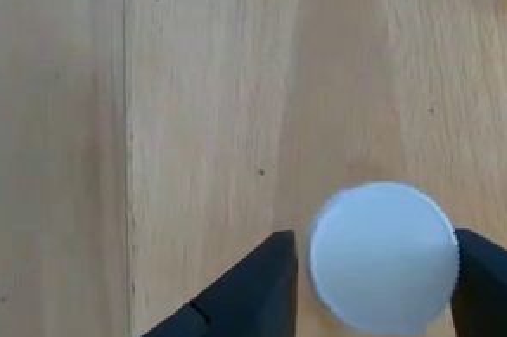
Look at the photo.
> How far off is the white cap @ (383, 247) from whoever took this picture?
9.5 cm
> What's the minimum gripper opening that fits around the white cap @ (383, 247)?
2.5 cm
